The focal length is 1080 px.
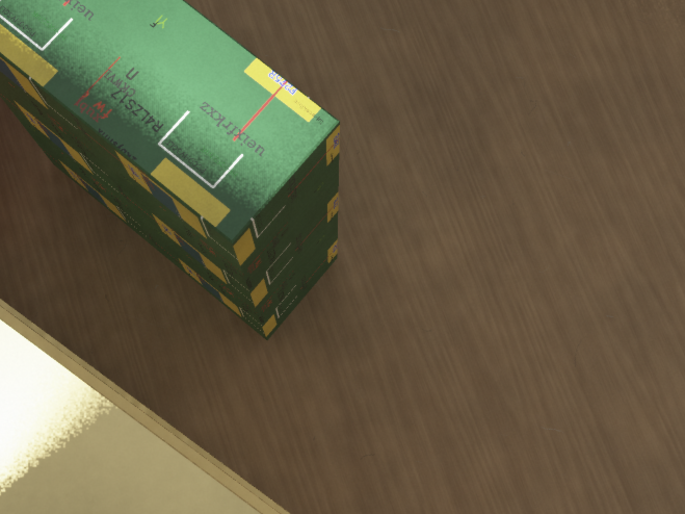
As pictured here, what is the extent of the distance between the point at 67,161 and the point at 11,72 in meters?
0.137

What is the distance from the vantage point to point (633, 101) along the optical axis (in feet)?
2.080

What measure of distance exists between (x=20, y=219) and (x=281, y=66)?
17.4 cm

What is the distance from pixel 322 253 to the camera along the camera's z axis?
55.9 cm

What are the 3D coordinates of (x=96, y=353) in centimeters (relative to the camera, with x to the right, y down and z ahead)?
(-13.6, 5.3, 59.6)

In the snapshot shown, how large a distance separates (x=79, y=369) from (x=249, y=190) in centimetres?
11.7

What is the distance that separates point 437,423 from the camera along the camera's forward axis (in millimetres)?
588

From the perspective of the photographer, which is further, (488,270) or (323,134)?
(488,270)

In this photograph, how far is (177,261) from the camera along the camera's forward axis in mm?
584

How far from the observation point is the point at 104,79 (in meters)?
0.401

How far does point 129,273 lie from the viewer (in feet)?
1.990

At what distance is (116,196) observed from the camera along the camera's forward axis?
1.718ft

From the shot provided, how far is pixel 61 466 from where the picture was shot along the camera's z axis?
0.305 m

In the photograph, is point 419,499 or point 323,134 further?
point 419,499

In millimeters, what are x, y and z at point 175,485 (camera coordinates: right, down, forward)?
(-47, 64, 304)

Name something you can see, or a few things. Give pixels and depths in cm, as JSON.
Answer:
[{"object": "box", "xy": [154, 112], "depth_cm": 39.8}]

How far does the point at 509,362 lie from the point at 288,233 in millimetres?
195
